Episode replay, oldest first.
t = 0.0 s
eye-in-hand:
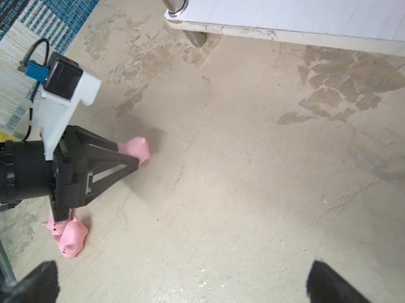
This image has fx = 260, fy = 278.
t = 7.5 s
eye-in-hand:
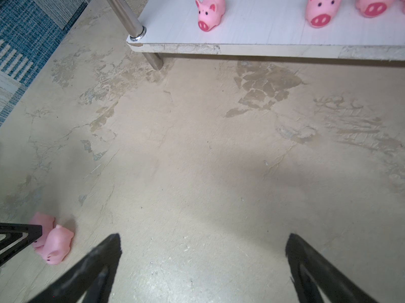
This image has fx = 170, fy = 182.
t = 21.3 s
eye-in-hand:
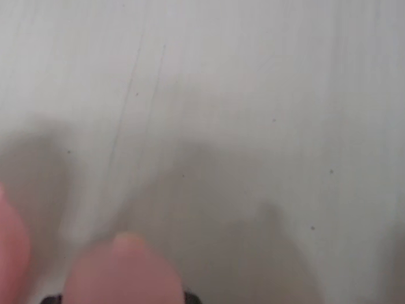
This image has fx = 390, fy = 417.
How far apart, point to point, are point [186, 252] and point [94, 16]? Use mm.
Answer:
75 mm
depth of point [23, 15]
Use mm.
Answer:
118 mm
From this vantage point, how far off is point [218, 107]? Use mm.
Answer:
125 mm
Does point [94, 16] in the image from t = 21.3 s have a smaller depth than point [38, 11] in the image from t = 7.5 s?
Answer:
yep
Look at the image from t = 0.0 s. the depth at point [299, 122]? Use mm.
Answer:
280 mm
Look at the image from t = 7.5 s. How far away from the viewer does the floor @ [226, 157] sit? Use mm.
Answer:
237 mm
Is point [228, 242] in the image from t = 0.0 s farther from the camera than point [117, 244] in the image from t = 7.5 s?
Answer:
yep
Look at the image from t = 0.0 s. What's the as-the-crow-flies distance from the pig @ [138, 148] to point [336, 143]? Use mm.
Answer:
226 mm
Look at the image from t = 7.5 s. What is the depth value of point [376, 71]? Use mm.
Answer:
218 mm
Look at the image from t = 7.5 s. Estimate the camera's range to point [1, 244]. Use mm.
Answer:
246 mm
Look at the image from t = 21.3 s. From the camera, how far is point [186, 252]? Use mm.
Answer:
115 mm
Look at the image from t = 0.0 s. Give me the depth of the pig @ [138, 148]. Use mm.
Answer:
336 mm
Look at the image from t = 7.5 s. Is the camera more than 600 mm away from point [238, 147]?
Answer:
nope
